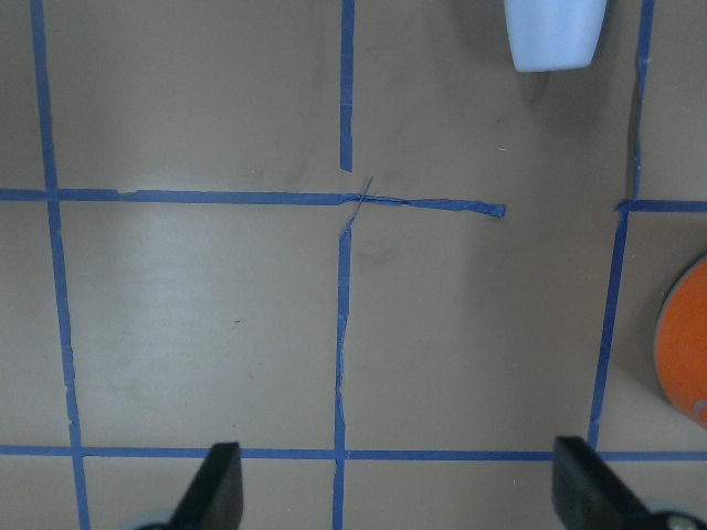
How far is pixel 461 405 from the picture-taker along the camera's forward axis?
18.75 inches

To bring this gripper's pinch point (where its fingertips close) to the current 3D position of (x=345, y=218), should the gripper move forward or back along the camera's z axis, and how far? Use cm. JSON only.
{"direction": "forward", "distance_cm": 27.6}

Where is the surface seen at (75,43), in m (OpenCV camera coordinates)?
(-0.224, -0.172, 0.400)

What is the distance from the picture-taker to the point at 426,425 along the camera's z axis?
480 millimetres

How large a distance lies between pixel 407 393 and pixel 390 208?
173 millimetres

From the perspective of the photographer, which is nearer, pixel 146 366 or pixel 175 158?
pixel 175 158

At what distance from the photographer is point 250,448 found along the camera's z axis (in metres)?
0.48

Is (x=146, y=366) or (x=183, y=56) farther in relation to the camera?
(x=146, y=366)

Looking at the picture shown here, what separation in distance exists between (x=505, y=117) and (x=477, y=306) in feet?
0.54

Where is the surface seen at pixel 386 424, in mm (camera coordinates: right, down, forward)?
(24, 153, 479)

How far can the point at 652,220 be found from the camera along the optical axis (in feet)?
1.45

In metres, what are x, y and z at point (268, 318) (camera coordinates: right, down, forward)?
(-0.081, 0.051, 0.454)

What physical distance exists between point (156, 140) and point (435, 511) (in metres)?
0.43

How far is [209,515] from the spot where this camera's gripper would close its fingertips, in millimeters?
64

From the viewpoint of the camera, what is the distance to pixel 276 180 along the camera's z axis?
1.403ft

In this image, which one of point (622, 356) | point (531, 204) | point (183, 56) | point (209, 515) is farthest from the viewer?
point (622, 356)

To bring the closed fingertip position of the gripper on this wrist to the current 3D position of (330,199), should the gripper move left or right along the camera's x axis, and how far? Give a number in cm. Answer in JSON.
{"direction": "left", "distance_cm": 3.6}

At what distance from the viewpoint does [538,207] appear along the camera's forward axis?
17.19 inches

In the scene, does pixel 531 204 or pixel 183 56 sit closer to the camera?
pixel 183 56

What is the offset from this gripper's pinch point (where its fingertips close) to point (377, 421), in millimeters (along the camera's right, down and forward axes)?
(5, 90, 319)

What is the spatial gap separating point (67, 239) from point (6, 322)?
0.10 m

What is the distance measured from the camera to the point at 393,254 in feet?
1.46

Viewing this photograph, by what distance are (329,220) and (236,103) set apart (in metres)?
0.12

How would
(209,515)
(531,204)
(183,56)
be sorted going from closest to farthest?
(209,515) < (183,56) < (531,204)

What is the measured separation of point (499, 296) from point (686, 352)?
153 mm

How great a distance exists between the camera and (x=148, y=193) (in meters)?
0.43

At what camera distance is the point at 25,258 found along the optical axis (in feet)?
1.44
